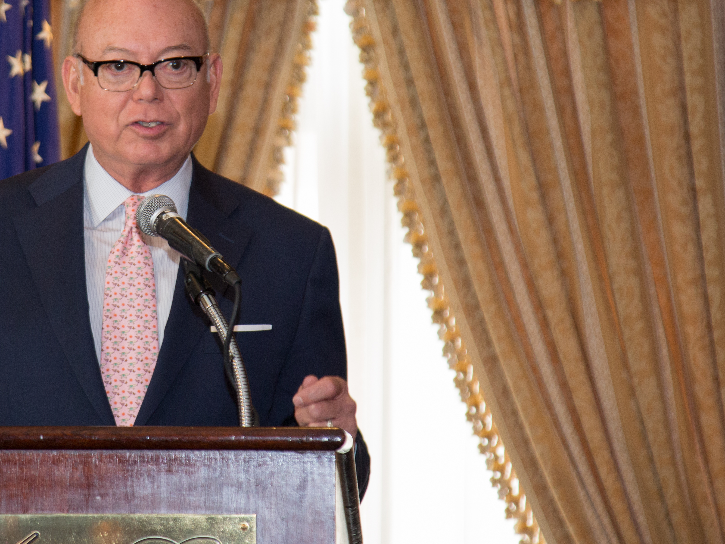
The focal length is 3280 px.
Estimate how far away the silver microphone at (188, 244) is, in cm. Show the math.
Edge pixels: (148, 196), (231, 285)
Real size across the line of sight ≈ 10.9 cm
Size in pixels = √((231 - 148)² + (285 - 196)²) = 122 px
Depth = focal length · real size / size in pixels = 3280 · 10.9 / 122 = 293.0 cm
